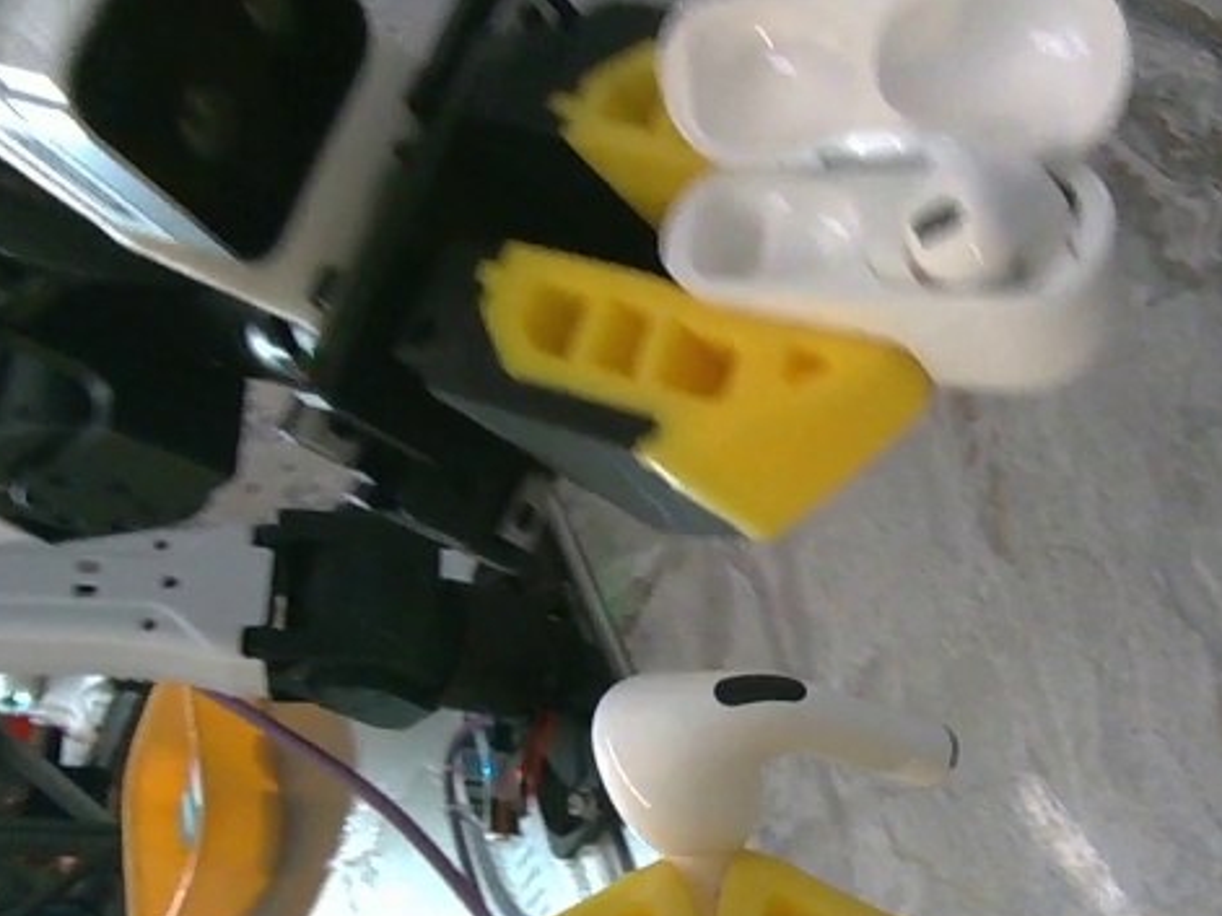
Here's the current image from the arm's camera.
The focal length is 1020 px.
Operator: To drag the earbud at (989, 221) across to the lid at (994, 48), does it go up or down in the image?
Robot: up
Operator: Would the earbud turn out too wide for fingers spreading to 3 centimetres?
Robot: No.
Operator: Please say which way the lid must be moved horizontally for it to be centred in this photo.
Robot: left
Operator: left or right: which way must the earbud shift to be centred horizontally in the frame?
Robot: left
